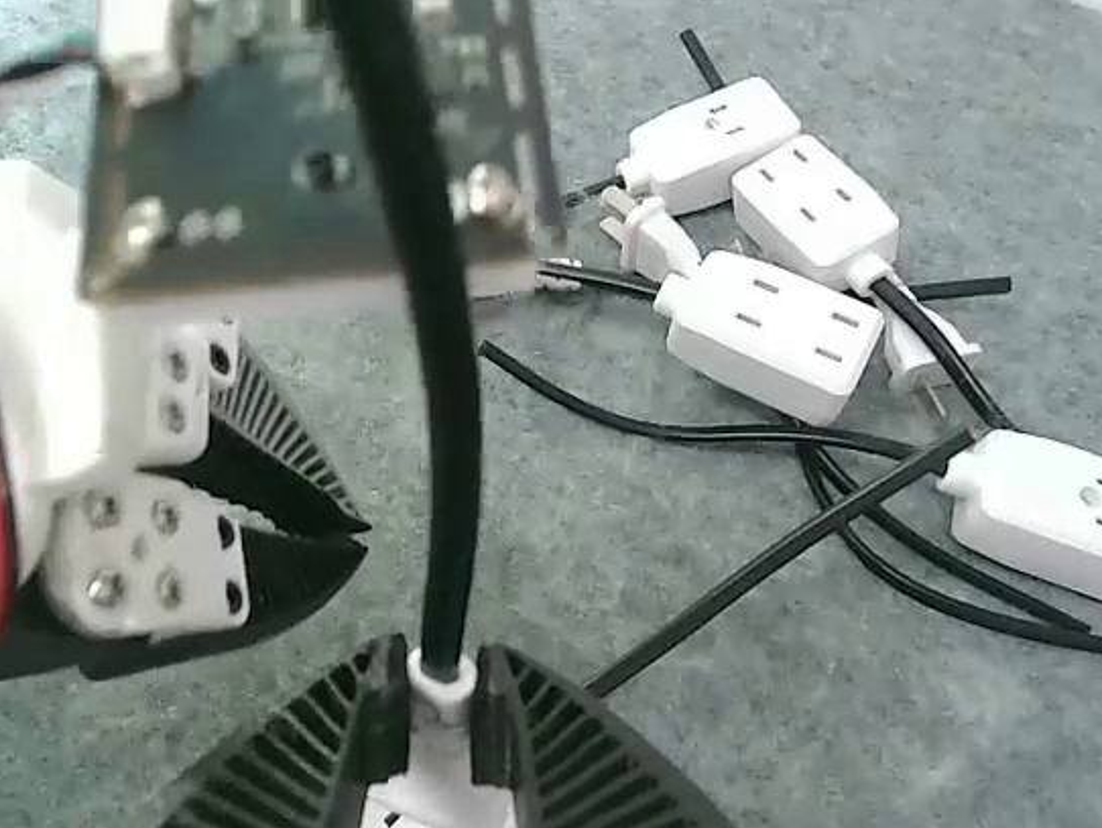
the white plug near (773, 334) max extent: 5.7 centimetres.
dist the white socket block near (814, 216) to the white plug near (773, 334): 5.7 centimetres.
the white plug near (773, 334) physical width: 3.3 centimetres.
